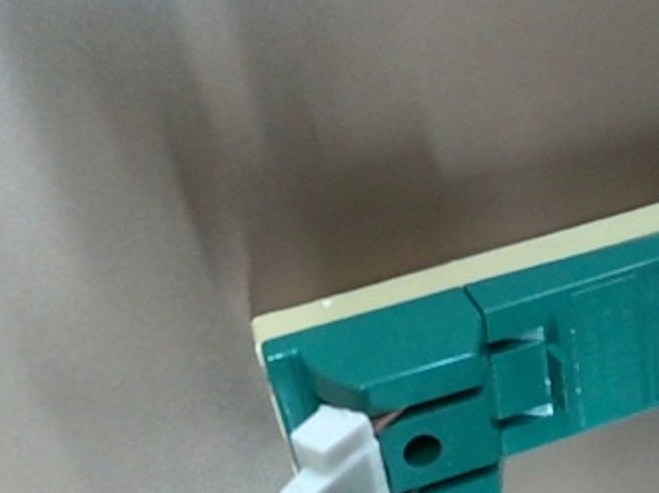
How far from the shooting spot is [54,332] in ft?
0.639

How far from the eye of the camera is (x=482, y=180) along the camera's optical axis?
0.200 m

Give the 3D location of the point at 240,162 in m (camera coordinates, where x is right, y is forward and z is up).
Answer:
(-0.021, 0.189, 0.020)

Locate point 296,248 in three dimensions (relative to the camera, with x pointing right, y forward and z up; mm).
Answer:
(-8, 198, -1)

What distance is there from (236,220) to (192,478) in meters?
0.075

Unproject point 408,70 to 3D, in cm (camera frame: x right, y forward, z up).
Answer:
(1.9, 18.8, 4.2)

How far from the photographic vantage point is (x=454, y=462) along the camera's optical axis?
171mm

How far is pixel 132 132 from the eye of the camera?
0.183m

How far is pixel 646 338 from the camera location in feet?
0.617

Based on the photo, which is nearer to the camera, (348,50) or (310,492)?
(310,492)

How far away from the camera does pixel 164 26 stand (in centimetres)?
17.7

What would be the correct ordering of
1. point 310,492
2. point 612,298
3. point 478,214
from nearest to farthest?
point 310,492
point 612,298
point 478,214

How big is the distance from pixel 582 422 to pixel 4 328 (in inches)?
5.77

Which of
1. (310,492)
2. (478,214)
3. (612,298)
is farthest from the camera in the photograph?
(478,214)

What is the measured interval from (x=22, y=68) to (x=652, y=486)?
0.715 feet

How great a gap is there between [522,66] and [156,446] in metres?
0.138

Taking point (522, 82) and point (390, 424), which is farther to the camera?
point (522, 82)

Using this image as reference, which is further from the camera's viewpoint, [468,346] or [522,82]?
[522,82]

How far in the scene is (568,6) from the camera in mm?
189

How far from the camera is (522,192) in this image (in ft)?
0.663

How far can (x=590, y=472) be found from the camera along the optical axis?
23.5 centimetres

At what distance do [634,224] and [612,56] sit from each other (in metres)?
0.043

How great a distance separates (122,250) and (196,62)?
1.92 inches
